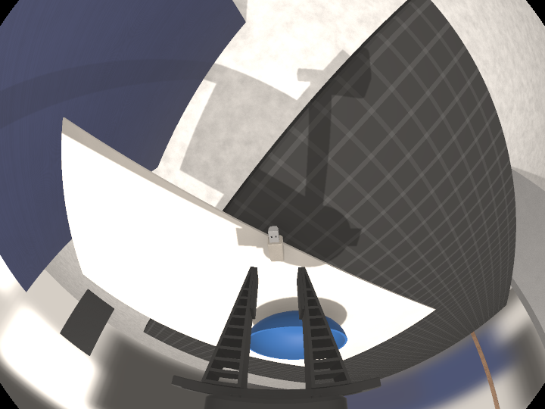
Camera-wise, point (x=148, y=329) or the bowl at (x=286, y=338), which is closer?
bowl at (x=286, y=338)
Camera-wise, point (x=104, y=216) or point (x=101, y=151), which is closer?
point (x=101, y=151)
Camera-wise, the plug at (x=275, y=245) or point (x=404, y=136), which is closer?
point (x=404, y=136)
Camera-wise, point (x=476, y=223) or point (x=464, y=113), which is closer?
point (x=464, y=113)
